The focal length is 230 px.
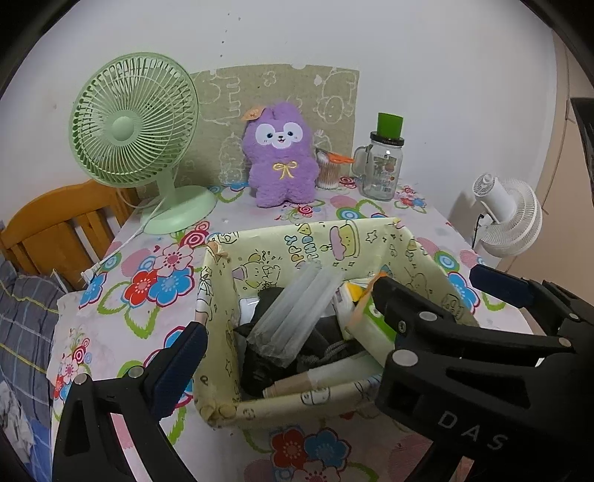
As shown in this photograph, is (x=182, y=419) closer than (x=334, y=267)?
Yes

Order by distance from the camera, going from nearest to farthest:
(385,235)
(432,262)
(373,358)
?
(373,358)
(432,262)
(385,235)

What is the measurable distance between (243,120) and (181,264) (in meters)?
0.308

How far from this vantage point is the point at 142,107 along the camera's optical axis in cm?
19.5

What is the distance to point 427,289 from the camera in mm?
180

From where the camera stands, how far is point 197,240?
352mm

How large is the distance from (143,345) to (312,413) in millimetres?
221

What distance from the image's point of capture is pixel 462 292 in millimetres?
273

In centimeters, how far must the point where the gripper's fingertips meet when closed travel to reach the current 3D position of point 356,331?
4.8

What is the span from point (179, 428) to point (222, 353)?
0.357 feet

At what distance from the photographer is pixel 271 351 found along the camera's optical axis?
0.167 meters

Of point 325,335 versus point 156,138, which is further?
point 156,138

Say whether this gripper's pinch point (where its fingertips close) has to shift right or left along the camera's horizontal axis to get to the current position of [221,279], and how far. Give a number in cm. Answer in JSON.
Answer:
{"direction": "left", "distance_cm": 6.9}

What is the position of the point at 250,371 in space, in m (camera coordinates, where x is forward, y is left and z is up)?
(0.166, 0.040, -0.091)

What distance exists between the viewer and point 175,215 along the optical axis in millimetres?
373

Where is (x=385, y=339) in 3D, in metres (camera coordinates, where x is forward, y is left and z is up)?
(0.137, -0.057, -0.053)

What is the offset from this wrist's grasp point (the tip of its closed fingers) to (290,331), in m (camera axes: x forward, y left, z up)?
(0.045, 0.007, -0.023)

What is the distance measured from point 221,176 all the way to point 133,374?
0.521 metres

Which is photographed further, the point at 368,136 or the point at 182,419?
the point at 368,136

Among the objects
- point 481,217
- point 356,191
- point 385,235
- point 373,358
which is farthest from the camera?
point 481,217

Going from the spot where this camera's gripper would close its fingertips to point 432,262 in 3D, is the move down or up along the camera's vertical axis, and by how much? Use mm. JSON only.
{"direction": "up", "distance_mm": 32}

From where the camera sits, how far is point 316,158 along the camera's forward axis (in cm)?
46.9

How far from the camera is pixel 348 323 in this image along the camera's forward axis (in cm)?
15.7

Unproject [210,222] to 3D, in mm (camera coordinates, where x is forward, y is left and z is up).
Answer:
(392, 164, 67)

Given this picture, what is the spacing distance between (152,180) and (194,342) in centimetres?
32.4

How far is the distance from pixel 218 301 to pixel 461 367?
0.166 metres

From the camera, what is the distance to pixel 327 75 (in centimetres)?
37.9
